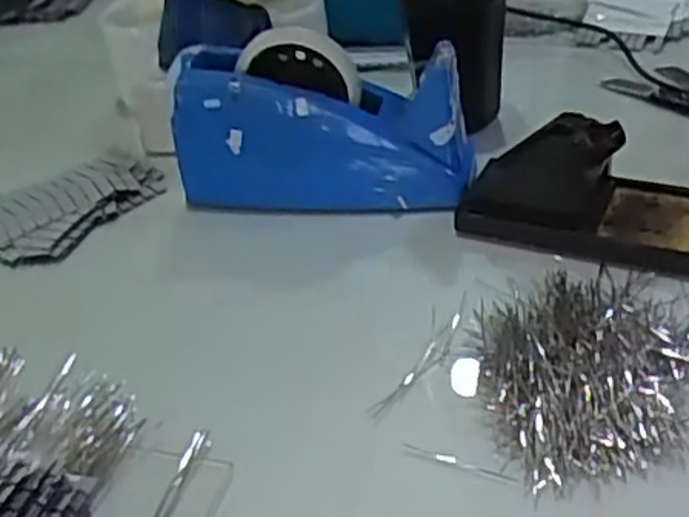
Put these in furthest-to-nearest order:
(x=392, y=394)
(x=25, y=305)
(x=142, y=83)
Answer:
(x=142, y=83), (x=25, y=305), (x=392, y=394)

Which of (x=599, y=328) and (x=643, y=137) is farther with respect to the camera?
(x=643, y=137)

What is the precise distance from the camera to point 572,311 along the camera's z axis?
519 mm

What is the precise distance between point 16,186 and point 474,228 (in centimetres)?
37.3

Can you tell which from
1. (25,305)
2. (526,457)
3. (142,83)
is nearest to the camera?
(526,457)

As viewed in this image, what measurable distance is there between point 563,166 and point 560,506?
23.5cm

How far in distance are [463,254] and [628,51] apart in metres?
0.346

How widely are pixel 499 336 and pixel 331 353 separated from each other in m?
0.098

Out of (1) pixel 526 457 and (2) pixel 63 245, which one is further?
(2) pixel 63 245

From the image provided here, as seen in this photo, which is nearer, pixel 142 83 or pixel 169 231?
pixel 169 231

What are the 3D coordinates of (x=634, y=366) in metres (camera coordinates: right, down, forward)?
(0.158, 0.059, 0.472)

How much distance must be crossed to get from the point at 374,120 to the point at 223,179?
0.118 metres

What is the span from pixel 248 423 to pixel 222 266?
152 mm

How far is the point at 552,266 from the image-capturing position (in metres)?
0.558

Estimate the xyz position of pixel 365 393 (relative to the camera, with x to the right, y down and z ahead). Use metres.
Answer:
(0.011, 0.074, 0.482)

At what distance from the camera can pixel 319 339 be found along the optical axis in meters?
0.520

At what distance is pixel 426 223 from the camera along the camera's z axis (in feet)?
2.005

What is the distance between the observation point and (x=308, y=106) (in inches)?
23.44

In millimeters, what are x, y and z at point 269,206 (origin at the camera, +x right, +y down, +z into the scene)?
(-55, -38, 641)

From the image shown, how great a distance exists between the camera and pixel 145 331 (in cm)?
56.0

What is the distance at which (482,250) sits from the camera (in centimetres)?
58.9

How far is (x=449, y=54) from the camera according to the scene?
0.600 metres

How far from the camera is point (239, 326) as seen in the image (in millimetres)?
546
